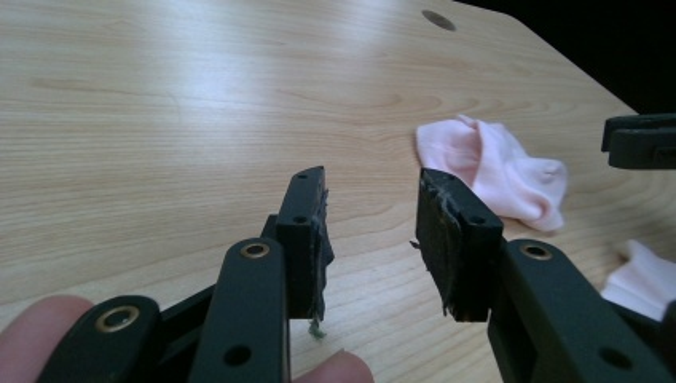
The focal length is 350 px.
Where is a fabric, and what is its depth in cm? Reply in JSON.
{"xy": [640, 288], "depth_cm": 20.2}
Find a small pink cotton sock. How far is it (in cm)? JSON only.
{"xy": [471, 147], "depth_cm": 22.6}
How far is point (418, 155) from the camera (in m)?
0.221
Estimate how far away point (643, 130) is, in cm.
20.9
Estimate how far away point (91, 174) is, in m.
0.134
